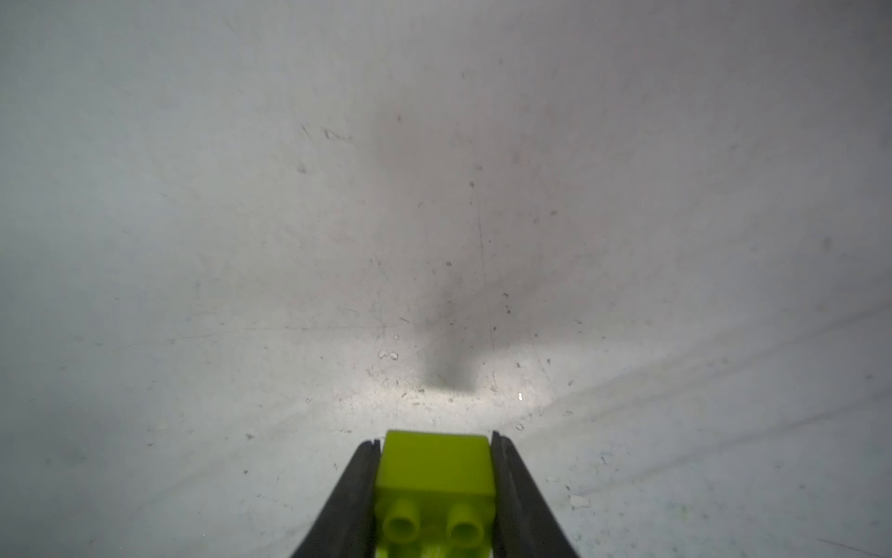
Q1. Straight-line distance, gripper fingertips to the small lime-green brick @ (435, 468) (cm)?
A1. 1.5

